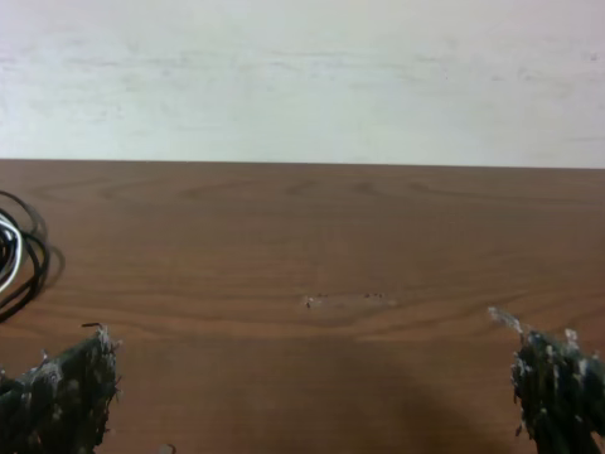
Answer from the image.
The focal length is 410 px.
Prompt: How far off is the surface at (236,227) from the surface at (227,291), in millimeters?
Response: 110 millimeters.

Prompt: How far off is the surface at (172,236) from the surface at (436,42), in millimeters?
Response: 418 millimeters.

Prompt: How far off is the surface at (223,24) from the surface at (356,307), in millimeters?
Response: 397 millimeters.

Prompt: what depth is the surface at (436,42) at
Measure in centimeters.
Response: 53.6 centimeters.

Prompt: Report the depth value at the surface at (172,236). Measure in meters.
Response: 0.444 meters.

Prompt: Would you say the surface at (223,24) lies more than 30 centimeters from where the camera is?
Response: Yes.

